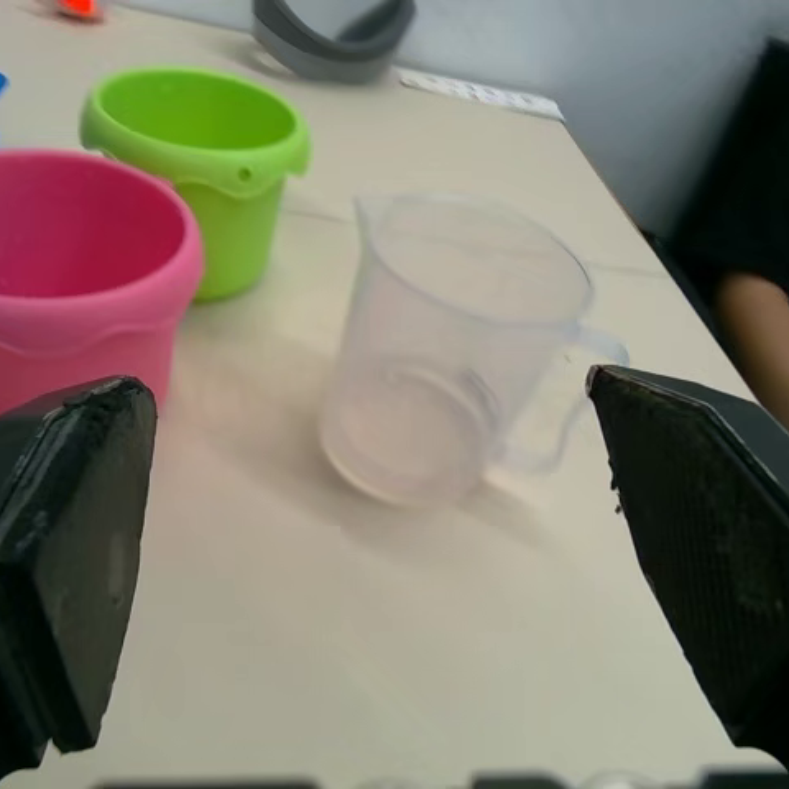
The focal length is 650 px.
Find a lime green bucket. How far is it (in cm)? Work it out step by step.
Position in the image: (214, 132)
Opposite edges: (146, 69), (272, 238)
Size in the image = sqrt((272 - 146)^2 + (238 - 69)^2) = 211 px
Real size: about 10.9 cm
Depth = focal length * real size / size in the image = 650 * 10.9 / 211 = 33.6 cm
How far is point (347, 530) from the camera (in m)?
0.26
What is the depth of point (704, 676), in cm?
7.1
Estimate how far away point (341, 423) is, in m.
0.28
